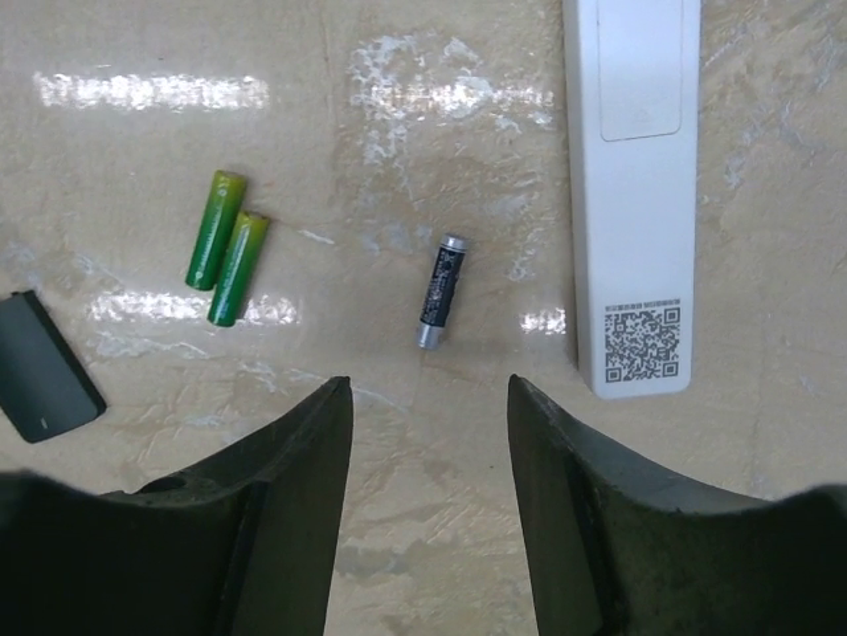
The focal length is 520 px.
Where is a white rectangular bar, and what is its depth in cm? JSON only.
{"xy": [633, 199], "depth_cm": 16.2}
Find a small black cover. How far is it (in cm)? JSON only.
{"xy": [40, 369], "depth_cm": 20.2}
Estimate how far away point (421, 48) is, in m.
0.170
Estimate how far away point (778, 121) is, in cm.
17.4
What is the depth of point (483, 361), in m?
0.202
